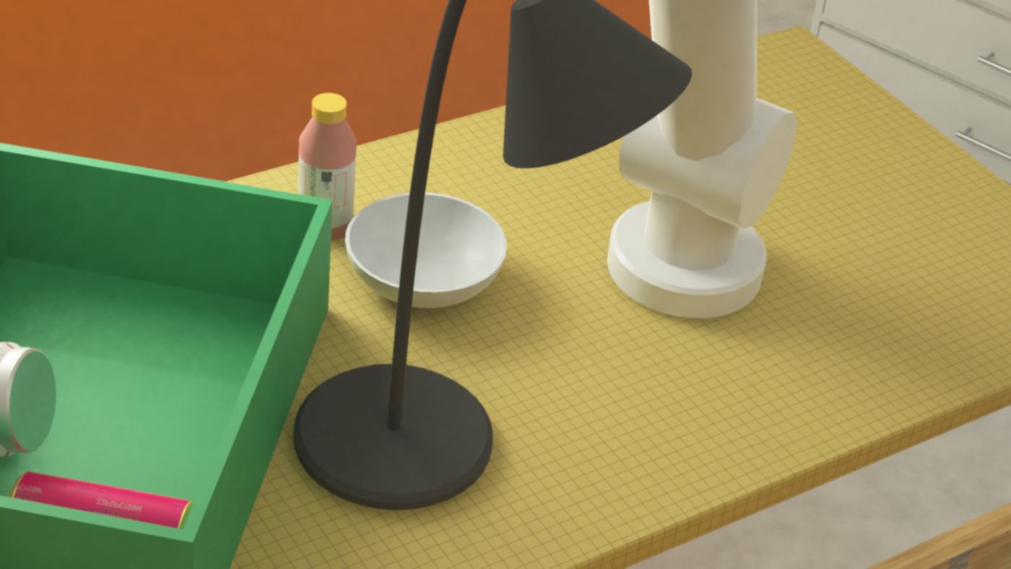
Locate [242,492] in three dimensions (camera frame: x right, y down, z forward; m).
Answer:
(-0.197, 0.156, 1.373)

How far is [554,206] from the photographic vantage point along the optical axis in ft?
5.788

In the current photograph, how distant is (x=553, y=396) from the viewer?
61.22 inches

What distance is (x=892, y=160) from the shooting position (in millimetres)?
1877

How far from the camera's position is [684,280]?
1.637 meters

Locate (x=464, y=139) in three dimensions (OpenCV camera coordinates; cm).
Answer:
(-4.1, -14.5, 183.8)

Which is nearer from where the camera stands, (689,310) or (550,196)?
(689,310)

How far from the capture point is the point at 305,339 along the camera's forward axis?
1.527 m

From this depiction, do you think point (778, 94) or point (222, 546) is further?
point (778, 94)

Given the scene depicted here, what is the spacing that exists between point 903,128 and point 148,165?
822 millimetres

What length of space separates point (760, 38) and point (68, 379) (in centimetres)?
90.6

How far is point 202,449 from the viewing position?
4.805 ft

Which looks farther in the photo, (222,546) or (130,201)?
(130,201)

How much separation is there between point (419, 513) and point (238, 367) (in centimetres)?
22.0

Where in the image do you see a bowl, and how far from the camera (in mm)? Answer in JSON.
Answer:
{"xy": [445, 248], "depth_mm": 1687}

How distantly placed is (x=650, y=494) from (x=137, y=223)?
1.636 ft

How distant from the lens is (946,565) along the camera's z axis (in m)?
1.256

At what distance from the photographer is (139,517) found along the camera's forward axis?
1.334 meters
